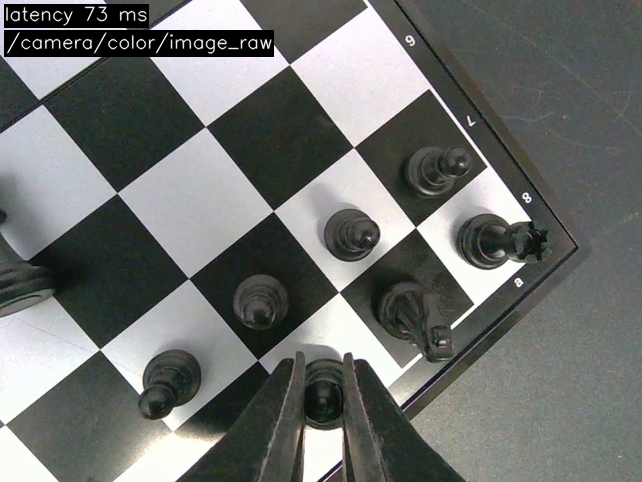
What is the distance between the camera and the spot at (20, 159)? 10.8 centimetres
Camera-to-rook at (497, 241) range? 11.1 centimetres
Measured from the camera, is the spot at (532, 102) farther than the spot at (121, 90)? Yes
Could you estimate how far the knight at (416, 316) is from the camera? 10.3 centimetres
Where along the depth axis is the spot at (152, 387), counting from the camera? 9.4 centimetres
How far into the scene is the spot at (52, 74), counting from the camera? 10.9 centimetres
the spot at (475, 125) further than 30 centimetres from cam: No
